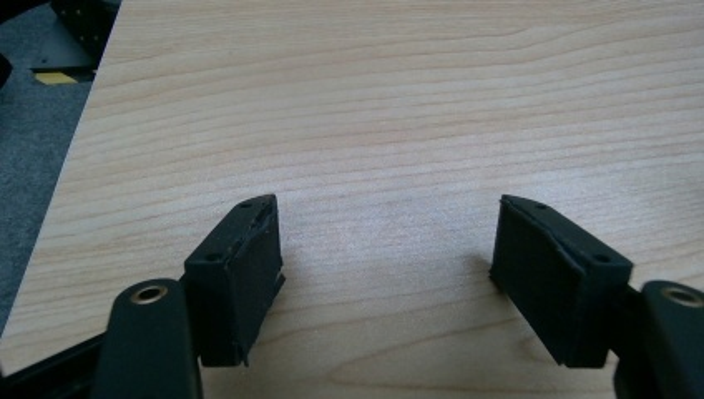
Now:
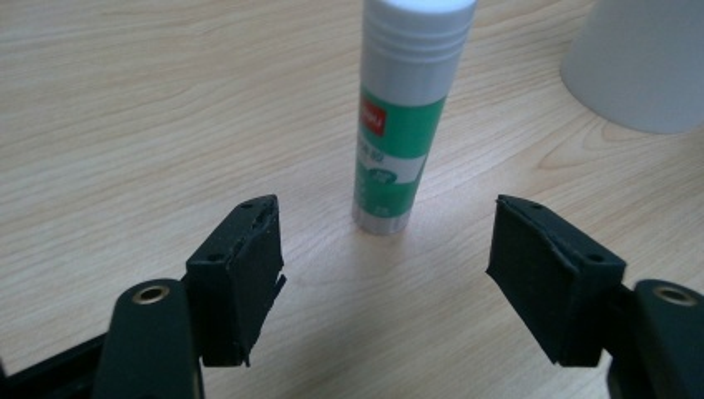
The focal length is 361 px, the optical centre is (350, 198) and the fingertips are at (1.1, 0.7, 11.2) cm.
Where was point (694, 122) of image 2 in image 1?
out of view
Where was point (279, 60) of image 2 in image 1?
[635, 16]
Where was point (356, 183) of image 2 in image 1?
out of view
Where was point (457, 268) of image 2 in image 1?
out of view
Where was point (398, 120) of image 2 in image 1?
out of view
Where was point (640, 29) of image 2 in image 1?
out of view
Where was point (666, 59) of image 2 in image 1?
out of view
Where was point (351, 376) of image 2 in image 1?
out of view
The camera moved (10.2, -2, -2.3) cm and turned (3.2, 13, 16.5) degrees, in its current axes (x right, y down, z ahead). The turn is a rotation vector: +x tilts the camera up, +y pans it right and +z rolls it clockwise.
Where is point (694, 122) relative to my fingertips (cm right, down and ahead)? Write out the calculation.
Same point in image 1: out of view, so can't triangulate
Estimated depth ≈ 18.9 cm
Right of the camera ≈ 18.2 cm
Down from the camera ≈ -4.1 cm
From the fingertips = (right, down, depth) - fingertips = (18.2, -4.1, 18.9) - (1.1, 0.7, 11.2) = (17.1, -4.8, 7.7) cm
Between the fingers? no
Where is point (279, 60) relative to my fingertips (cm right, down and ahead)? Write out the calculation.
Same point in image 1: (635, 16)
Lens distortion: small
Corrected for the turn = (635, 16) rotated by (-3.2, -13, -16.5) degrees = (467, 8)
Parallax in x = 467 - 279 = 188 px
Pixels from centre = 467 - 350 = 117 px
Depth = (focal length · move right - pixels from centre · move ahead) / parallax = (361 · 10.2 - 117 · (-2.3)) / 188 = (3682.2 - (-269.1)) / 188 = 3951.3 / 188 = 21.0 cm
Right of the camera = (x - centre x) · depth / focal length = (279 - 350) · 21.0 / 361 = -4.1 cm
Down from the camera = (y - centre y) · depth / focal length = (60 - 198) · 21.0 / 361 = -8.0 cm
From the fingertips = (right, down, depth) - fingertips = (-4.1, -8.0, 21.0) - (1.1, 0.7, 11.2) = (-5.2, -8.7, 9.8) cm
Between the fingers? no
